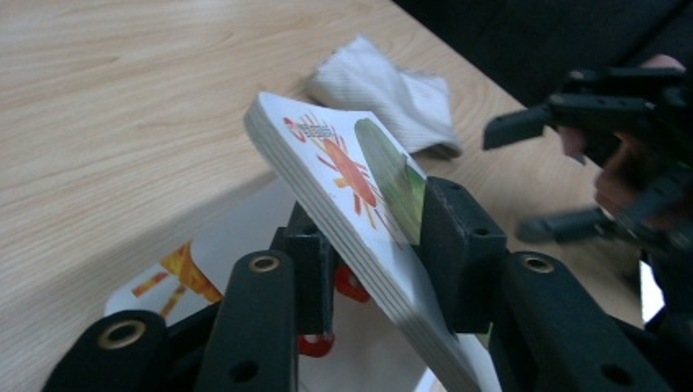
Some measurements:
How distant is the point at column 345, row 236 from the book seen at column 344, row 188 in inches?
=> 0.5 inches.
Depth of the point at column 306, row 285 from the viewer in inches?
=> 3.2 inches.
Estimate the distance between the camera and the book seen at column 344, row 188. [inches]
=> 3.4 inches.
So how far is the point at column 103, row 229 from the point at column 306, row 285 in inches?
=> 5.1 inches.
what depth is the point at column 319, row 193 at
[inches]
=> 3.1 inches.
